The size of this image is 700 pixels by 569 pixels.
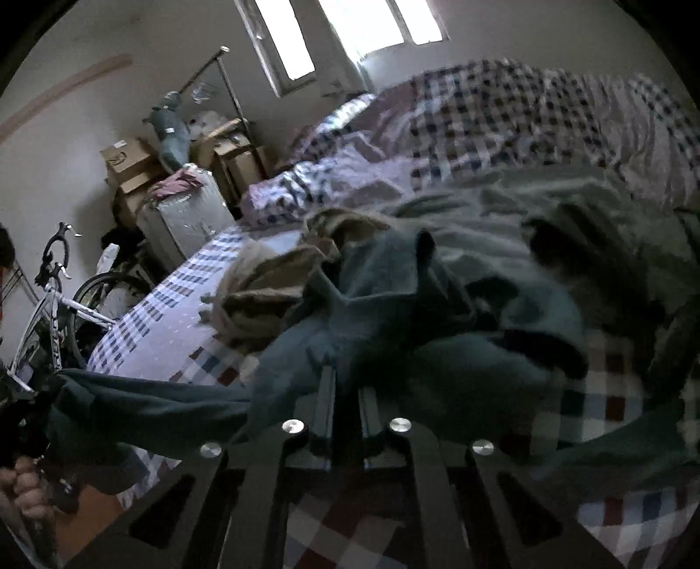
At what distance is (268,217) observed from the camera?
2.337 feet

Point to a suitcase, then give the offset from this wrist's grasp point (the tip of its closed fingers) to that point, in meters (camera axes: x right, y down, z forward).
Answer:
(188, 219), offset (-0.760, -0.443, 0.970)

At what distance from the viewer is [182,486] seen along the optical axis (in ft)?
0.165

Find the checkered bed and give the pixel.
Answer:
(613,394)

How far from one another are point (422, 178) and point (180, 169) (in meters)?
1.227

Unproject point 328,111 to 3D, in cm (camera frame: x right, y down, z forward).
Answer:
(-8.1, -91.3, 104.8)

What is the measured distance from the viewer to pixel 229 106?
3.914 feet

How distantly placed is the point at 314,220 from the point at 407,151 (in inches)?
15.29

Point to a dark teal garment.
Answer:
[394,306]

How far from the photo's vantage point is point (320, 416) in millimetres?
83

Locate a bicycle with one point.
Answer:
(57, 297)

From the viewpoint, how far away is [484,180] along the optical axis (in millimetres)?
438

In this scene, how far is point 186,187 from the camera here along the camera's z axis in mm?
1054

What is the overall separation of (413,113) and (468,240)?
503 millimetres

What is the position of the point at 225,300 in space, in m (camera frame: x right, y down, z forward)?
(-0.141, -0.003, 0.297)

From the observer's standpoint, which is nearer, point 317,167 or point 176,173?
point 317,167

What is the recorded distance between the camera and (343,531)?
13.6 cm

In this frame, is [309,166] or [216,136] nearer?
[309,166]

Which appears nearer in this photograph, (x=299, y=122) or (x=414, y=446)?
(x=414, y=446)

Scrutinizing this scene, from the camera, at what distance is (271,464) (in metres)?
0.061

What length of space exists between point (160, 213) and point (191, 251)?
0.831 ft
